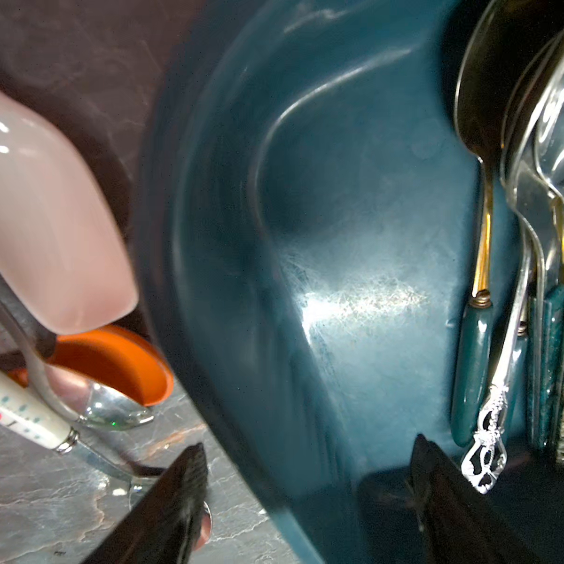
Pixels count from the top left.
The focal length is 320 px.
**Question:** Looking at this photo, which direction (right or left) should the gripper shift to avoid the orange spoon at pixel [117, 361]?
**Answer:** right

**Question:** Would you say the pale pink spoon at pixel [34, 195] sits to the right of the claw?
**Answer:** no

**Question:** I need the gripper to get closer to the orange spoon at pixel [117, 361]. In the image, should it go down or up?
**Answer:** up

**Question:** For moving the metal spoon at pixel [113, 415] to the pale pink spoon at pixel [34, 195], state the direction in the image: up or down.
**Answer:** up

